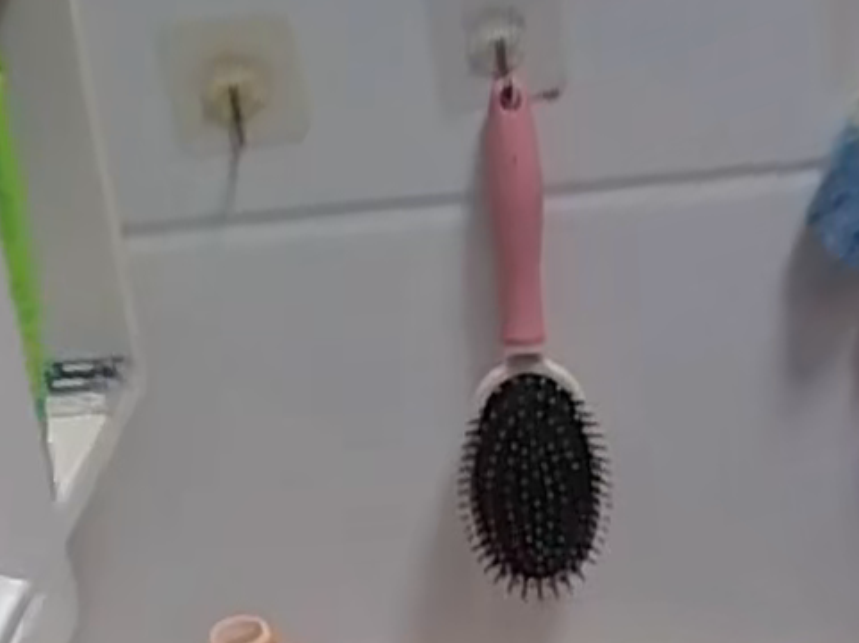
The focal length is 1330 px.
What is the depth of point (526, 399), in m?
0.584
